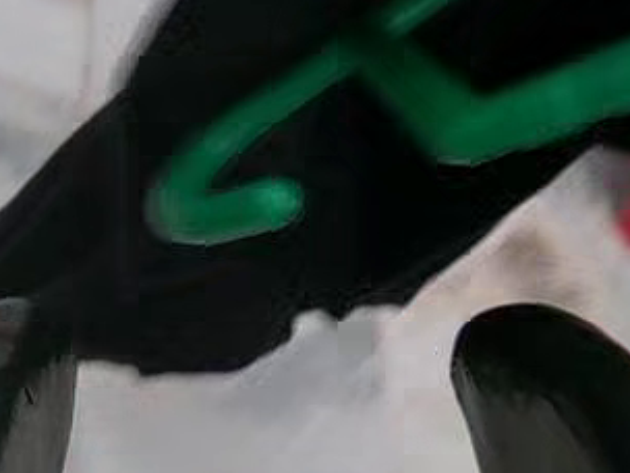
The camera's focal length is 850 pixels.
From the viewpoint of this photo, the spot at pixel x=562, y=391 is 8.1 cm away.
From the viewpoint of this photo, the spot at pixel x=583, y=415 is 7.7 cm away.
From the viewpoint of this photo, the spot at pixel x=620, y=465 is 7.0 cm away.
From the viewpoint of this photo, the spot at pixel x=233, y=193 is 12.5 cm away.
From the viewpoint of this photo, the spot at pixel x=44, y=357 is 7.7 cm away.
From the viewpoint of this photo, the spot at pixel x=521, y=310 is 10.1 cm away.
